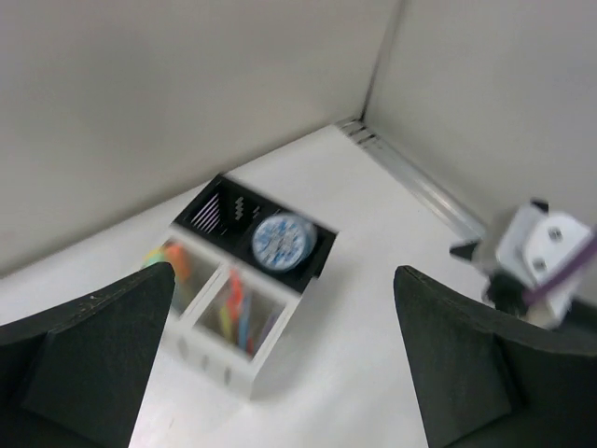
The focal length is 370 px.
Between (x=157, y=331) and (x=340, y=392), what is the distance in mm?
420

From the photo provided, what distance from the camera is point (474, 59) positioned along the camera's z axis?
62.3 centimetres

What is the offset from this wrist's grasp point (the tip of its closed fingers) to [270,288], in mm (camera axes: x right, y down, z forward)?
(-23, 53, 280)

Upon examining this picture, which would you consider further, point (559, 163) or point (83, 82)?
point (559, 163)

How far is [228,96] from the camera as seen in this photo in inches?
22.40

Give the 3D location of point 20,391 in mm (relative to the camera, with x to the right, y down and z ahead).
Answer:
(-52, 31, 68)

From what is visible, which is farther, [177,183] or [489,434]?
[177,183]

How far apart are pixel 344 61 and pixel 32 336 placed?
725mm

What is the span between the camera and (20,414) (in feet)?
0.226

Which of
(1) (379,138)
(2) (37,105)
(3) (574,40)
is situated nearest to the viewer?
(2) (37,105)

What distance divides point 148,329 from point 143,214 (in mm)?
534

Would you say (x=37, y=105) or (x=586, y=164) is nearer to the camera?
(x=37, y=105)

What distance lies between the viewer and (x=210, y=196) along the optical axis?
50.0 cm

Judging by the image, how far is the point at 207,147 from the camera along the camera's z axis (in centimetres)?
62.0

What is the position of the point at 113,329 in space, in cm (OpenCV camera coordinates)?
(-5.1, 2.8, 10.2)

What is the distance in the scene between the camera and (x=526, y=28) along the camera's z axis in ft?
1.790

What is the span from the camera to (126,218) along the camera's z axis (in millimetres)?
607

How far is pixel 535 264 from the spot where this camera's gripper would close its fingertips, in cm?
13.6

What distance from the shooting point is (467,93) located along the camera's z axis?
0.661 metres

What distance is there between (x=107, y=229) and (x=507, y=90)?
27.70 inches

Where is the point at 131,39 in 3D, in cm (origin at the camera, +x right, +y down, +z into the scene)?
(-18.8, -21.9, 41.6)

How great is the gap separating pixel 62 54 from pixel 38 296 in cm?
33.4

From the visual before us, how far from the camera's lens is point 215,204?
523 millimetres

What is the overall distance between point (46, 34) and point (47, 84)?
53 millimetres

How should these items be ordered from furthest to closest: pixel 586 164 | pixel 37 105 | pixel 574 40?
pixel 586 164
pixel 574 40
pixel 37 105

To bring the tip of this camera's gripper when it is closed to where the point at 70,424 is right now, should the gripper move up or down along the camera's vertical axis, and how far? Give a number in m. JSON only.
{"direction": "down", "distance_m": 0.028}

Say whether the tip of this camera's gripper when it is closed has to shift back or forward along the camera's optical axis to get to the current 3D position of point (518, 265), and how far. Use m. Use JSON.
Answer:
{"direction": "forward", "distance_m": 0.039}
